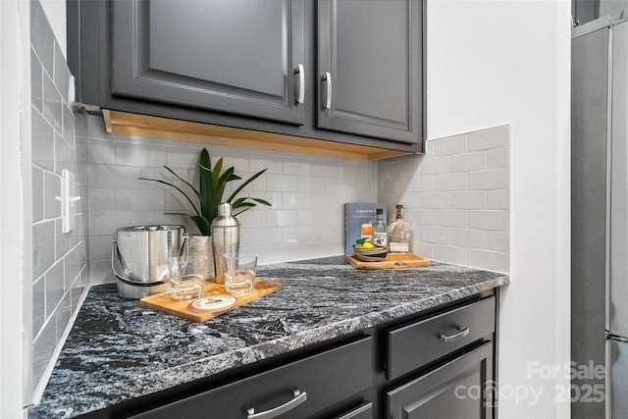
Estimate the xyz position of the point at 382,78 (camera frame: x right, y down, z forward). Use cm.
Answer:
(28, -54, 131)

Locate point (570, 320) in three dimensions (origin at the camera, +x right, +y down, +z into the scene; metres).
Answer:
(0.92, 0.40, 1.13)

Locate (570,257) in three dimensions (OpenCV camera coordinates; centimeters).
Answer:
(92, 17, 113)

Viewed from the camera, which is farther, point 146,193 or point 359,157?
point 359,157

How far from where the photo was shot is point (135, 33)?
0.83 m

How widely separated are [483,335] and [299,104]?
1.06m

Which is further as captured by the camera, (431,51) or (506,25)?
(431,51)

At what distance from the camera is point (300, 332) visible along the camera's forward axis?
2.20 feet

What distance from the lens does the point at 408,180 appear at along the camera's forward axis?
1583 millimetres

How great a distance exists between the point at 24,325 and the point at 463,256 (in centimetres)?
138

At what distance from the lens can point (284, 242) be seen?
147 centimetres

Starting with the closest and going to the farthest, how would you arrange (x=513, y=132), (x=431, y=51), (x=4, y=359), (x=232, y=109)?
(x=4, y=359)
(x=232, y=109)
(x=513, y=132)
(x=431, y=51)

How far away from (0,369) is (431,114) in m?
1.55

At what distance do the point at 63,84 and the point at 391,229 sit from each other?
134 centimetres

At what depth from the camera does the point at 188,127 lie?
3.55 feet

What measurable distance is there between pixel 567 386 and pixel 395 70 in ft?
4.39

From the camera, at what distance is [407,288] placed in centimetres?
101

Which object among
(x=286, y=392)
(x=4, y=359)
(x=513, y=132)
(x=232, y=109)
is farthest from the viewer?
(x=513, y=132)

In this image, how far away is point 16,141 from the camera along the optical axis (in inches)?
15.9

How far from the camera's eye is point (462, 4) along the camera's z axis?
134cm

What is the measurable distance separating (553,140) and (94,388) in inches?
54.5

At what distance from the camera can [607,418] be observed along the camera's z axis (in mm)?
1037

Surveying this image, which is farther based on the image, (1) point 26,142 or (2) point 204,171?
(2) point 204,171
